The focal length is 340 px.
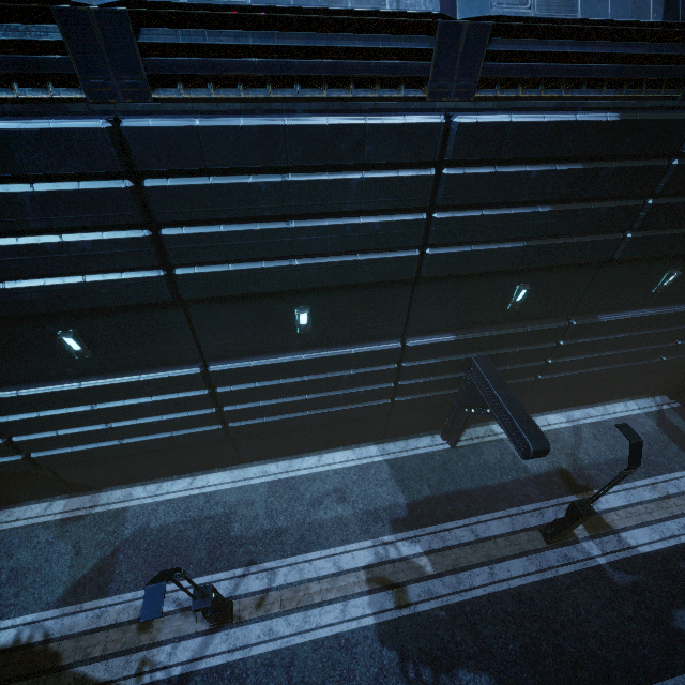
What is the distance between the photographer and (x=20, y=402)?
9.17 metres

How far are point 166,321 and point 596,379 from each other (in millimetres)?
16525

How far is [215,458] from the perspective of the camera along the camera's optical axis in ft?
43.3

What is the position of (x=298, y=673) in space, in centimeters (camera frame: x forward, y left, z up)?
(948, 123, -917)

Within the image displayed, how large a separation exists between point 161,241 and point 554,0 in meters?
8.76

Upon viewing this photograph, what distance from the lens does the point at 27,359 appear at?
28.0 ft

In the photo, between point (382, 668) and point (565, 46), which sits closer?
point (565, 46)

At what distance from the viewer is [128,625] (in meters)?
10.1

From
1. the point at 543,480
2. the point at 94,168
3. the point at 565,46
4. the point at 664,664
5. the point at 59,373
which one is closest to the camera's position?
the point at 94,168

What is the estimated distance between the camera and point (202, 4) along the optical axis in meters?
5.30

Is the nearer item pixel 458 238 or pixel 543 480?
pixel 458 238

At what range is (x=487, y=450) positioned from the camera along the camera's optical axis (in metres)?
14.6

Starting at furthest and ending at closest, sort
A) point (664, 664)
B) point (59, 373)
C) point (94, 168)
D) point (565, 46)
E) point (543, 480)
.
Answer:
point (543, 480) → point (664, 664) → point (59, 373) → point (565, 46) → point (94, 168)

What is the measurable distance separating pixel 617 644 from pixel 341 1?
56.5 feet

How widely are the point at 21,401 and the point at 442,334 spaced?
12090mm

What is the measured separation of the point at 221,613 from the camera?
31.2 feet

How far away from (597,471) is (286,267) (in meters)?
15.0

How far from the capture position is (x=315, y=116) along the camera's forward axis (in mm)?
6281

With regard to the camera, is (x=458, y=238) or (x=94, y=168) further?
(x=458, y=238)

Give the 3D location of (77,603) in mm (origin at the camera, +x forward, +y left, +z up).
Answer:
(10492, 8115, -7984)

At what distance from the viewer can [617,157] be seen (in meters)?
8.09

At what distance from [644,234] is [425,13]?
8.44 meters

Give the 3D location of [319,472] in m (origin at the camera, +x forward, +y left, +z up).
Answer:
(13.73, 0.92, -5.21)
